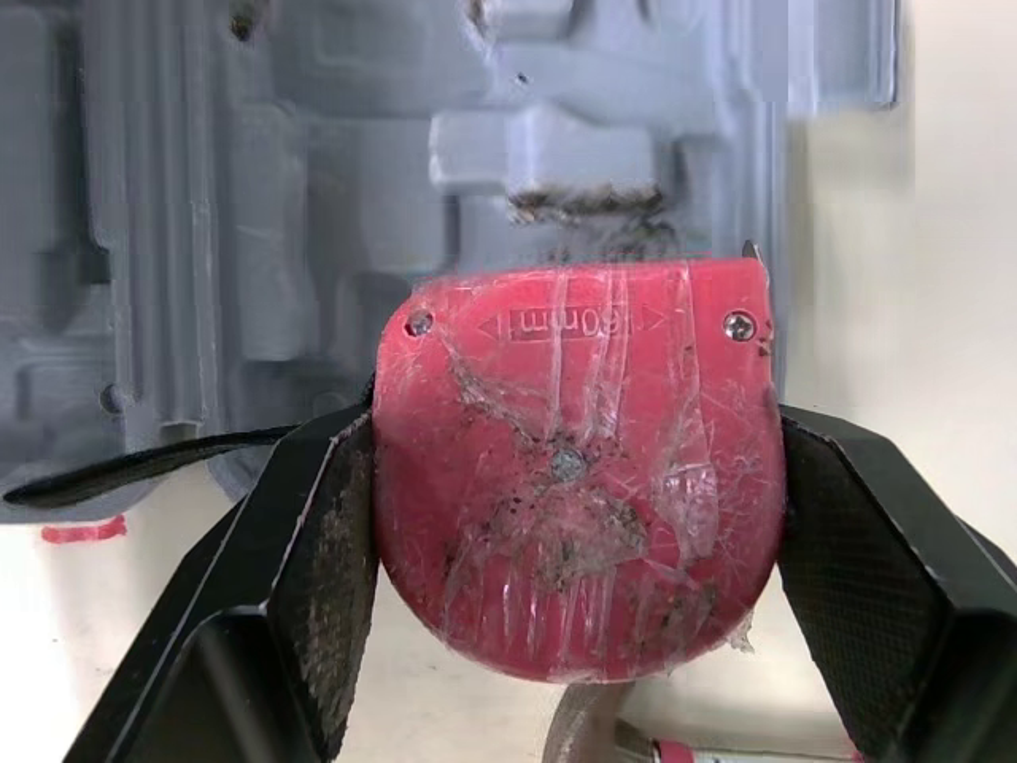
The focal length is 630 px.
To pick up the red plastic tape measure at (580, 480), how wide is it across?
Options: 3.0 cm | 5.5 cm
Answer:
5.5 cm
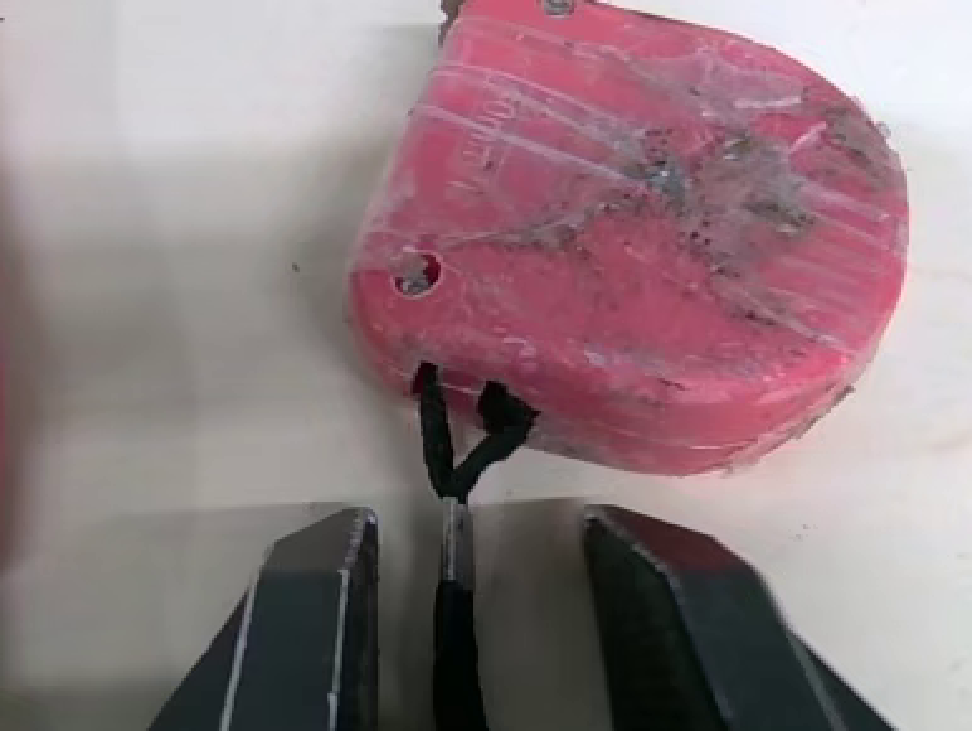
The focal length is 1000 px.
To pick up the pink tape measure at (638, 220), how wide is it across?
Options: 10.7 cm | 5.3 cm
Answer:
5.3 cm
